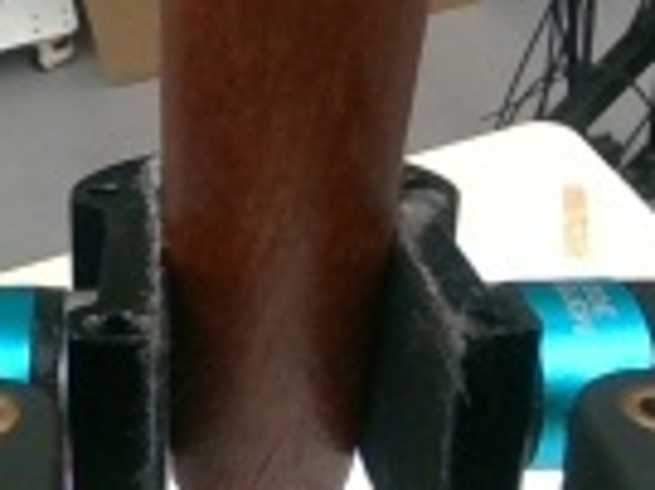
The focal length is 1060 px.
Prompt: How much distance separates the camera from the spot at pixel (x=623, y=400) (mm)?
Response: Looks like 76 millimetres.

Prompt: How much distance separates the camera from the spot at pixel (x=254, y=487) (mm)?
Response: Looks like 104 millimetres.

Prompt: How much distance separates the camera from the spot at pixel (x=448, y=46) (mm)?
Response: Looks like 1958 millimetres.

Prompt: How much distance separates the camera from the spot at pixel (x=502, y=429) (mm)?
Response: Looks like 83 millimetres.

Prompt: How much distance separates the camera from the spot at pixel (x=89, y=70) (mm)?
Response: Looks like 1992 millimetres.

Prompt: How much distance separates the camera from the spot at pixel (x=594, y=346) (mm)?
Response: Looks like 86 millimetres.

